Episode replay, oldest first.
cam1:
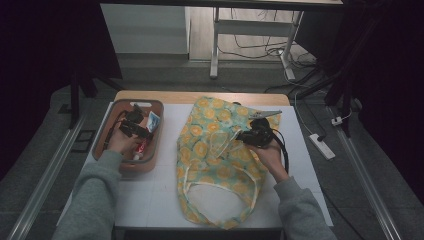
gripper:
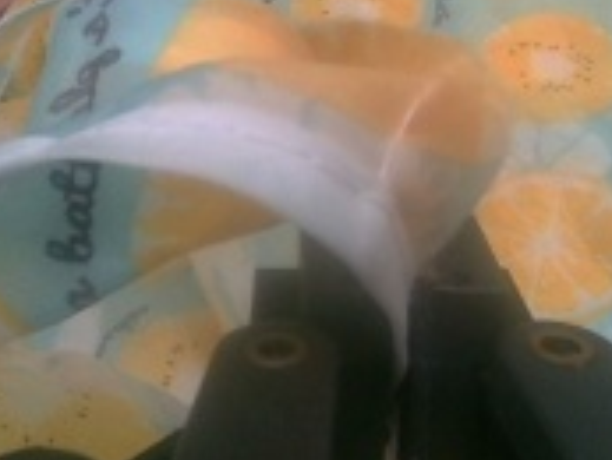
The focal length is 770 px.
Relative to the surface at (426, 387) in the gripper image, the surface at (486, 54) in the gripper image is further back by 17.0cm.
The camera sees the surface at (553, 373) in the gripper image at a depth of 7.0cm.
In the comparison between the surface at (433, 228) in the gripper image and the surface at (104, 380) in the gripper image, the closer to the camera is the surface at (433, 228) in the gripper image.
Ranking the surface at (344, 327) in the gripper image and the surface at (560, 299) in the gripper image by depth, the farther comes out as the surface at (560, 299) in the gripper image.
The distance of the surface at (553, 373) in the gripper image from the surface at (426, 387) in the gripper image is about 1.4cm.
